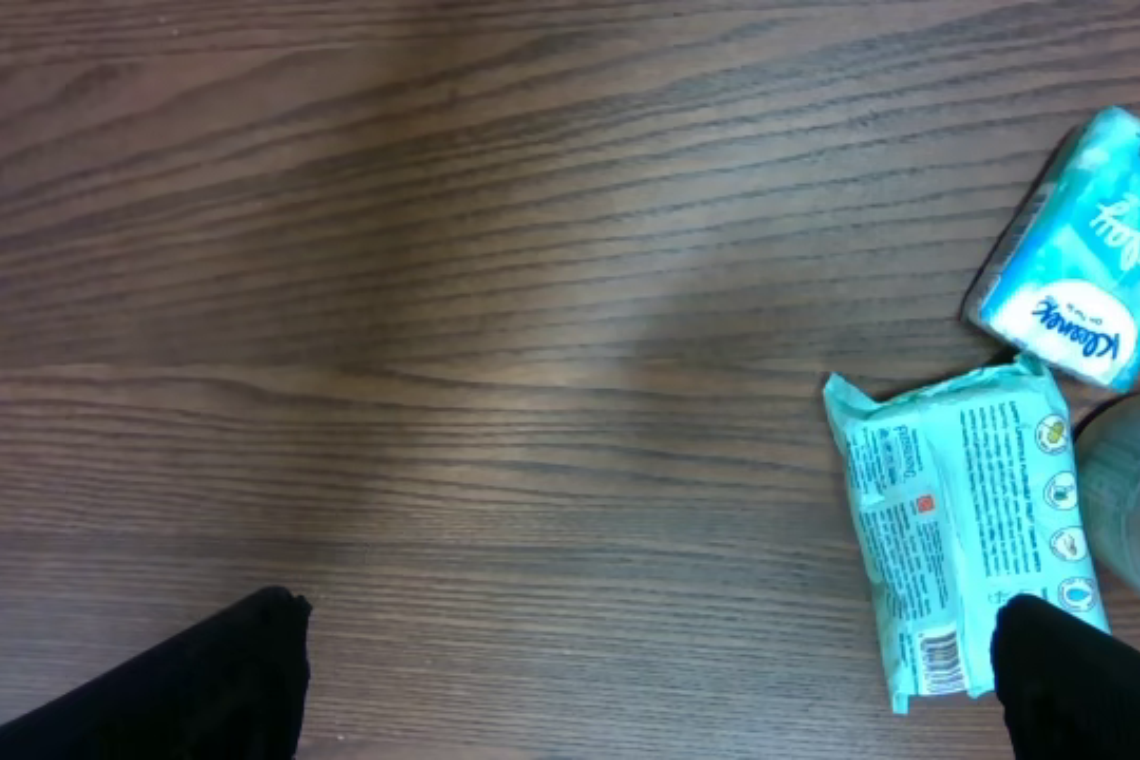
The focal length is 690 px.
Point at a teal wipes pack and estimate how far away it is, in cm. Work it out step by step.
Location: (957, 452)
Edges: (863, 545), (1077, 498)
Apparent size = √((1077 − 863)² + (545 − 498)²) = 219 px
True size ≈ 6.9 cm
Depth = focal length × true size / apparent size = 690 × 6.9 / 219 = 21.7 cm
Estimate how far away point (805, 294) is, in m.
0.25
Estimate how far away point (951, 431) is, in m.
0.22
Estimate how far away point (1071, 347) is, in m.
0.21
